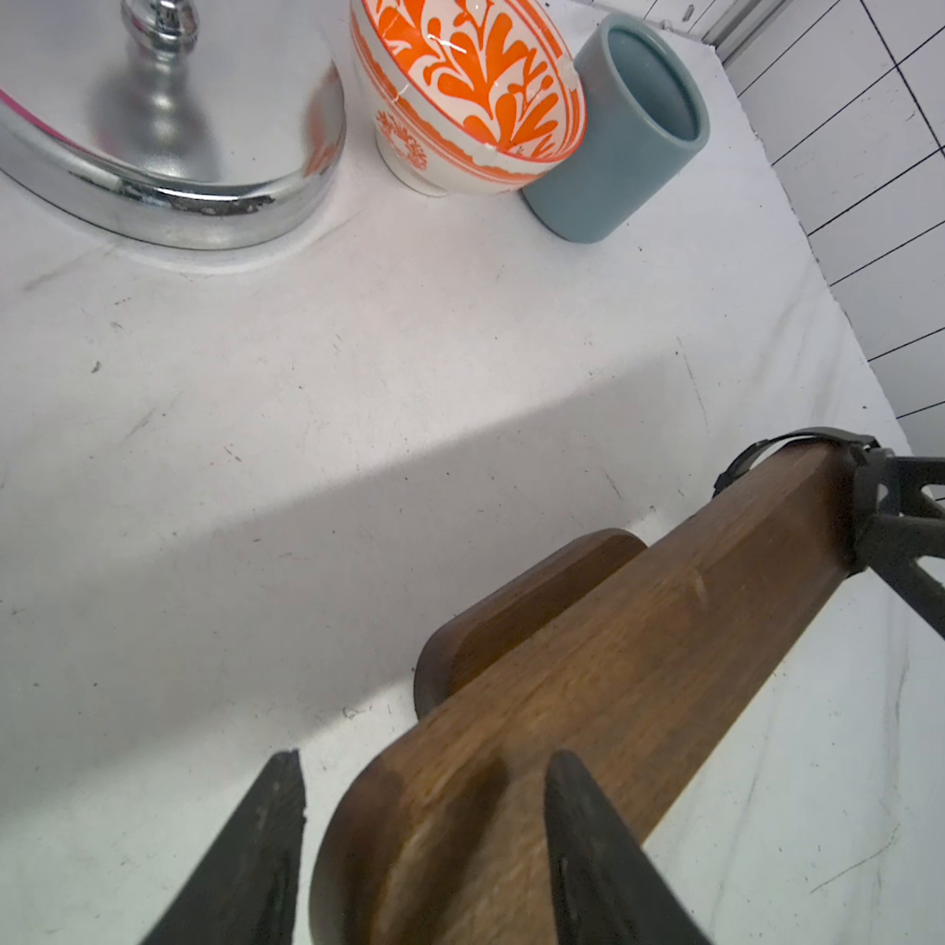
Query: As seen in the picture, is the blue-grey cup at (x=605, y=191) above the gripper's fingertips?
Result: Yes.
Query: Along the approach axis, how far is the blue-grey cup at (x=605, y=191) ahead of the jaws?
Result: 247 mm.
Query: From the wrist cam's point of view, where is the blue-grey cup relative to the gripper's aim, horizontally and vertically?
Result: Right: 100 mm, up: 87 mm.
